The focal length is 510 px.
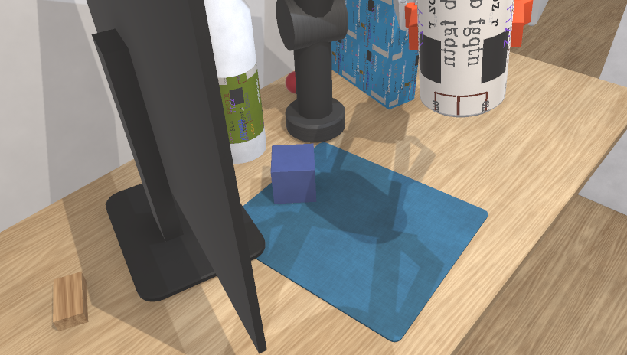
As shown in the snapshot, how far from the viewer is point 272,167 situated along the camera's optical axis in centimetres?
69.8

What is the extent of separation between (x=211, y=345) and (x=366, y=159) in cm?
37.6

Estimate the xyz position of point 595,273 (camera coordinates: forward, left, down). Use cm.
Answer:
(171.0, -95.4, 32.5)

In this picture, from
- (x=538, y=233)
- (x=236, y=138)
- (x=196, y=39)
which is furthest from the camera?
(x=236, y=138)

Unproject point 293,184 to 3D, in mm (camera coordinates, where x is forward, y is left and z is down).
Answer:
(707, 28, 9)

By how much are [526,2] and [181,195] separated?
38.8cm

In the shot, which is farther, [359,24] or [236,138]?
[359,24]

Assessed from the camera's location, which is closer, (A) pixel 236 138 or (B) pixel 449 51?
(B) pixel 449 51

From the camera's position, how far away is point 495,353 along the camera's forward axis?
4.925 feet

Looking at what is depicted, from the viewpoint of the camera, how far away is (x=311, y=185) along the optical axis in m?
0.710

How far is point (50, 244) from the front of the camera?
2.265 ft

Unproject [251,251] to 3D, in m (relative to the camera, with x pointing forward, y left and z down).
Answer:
(0.651, 0.080, 0.095)

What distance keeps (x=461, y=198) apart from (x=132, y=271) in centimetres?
45.8

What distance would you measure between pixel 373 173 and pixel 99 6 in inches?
17.15

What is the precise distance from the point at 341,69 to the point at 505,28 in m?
0.620

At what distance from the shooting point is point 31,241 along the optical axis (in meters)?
0.696

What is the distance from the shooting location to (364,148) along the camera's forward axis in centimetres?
82.7

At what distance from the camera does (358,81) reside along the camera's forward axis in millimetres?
960

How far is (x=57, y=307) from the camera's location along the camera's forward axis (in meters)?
0.588

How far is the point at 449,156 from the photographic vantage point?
803 millimetres

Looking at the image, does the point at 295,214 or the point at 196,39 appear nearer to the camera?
the point at 196,39

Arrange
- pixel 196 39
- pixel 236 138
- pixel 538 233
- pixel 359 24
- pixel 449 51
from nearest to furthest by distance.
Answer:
1. pixel 196 39
2. pixel 449 51
3. pixel 538 233
4. pixel 236 138
5. pixel 359 24

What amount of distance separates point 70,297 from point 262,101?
491mm
